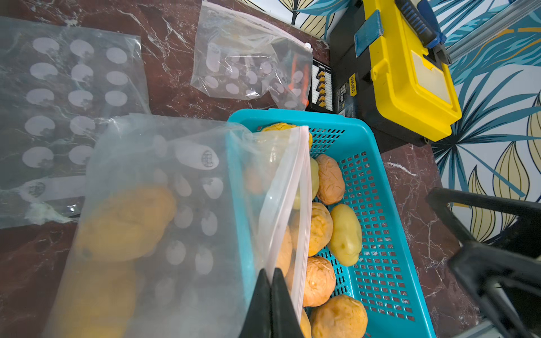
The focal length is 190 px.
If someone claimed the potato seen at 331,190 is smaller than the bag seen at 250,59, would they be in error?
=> no
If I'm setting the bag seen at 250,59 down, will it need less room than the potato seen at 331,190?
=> no
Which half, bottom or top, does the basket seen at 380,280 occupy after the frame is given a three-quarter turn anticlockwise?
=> bottom
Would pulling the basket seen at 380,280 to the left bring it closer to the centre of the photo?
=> yes
